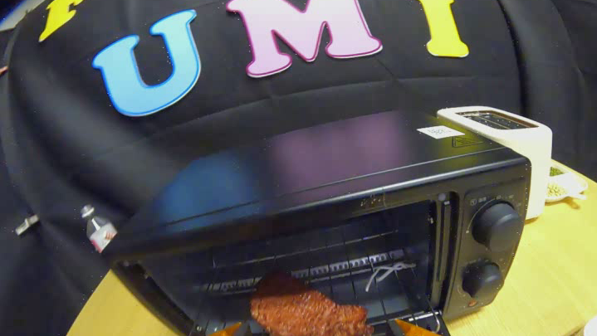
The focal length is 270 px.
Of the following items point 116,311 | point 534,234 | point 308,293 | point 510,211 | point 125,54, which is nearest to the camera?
point 510,211

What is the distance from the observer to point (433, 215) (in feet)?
0.507

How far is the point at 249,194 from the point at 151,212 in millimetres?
102

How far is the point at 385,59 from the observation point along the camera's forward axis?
662 millimetres

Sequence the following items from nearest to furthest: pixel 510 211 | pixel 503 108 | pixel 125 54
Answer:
pixel 510 211, pixel 125 54, pixel 503 108

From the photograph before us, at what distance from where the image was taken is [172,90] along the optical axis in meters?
0.642

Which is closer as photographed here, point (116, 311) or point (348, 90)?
point (116, 311)

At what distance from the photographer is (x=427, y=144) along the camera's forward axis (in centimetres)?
19.9

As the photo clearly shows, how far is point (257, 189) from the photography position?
191mm

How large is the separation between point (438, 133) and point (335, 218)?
0.481ft

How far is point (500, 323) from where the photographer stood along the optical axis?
17.1 cm

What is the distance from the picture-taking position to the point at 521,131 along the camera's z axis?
274 mm

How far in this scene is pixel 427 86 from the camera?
691 millimetres

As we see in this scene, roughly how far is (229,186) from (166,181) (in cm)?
58.5

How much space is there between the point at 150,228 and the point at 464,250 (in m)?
0.233

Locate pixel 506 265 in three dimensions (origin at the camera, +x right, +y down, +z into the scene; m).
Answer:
(0.177, 0.084, 0.166)

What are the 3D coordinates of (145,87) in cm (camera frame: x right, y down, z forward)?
(-41.0, -27.4, 62.8)

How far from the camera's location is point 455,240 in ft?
0.514

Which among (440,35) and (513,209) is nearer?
(513,209)

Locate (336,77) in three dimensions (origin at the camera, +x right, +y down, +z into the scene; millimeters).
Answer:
(94, -275, 672)

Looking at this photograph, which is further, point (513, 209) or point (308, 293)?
point (308, 293)

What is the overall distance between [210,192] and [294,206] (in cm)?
9.4

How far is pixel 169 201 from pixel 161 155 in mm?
532
